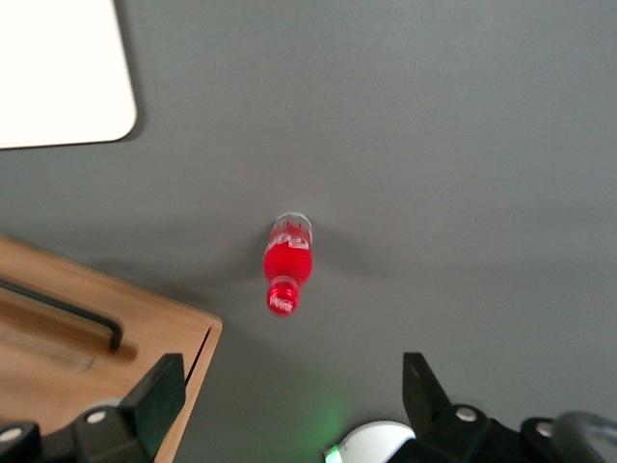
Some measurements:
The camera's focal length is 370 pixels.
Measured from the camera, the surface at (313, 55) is 428 mm away.
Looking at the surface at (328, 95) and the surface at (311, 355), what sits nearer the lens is the surface at (328, 95).
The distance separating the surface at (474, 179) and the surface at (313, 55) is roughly 257 mm.
